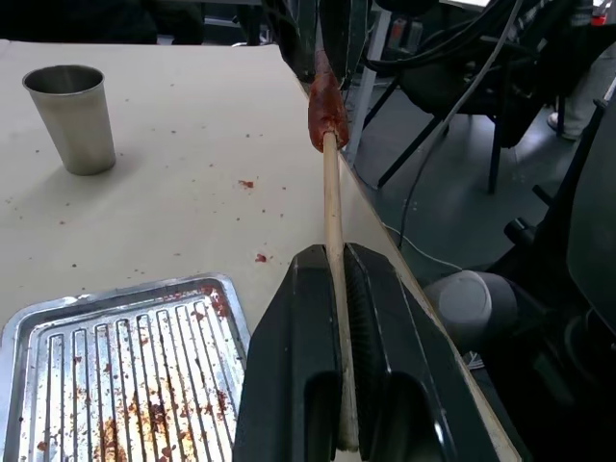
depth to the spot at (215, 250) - 295 mm.
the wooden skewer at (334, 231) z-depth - 99 mm.
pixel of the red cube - Not in view.
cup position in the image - (69, 116)
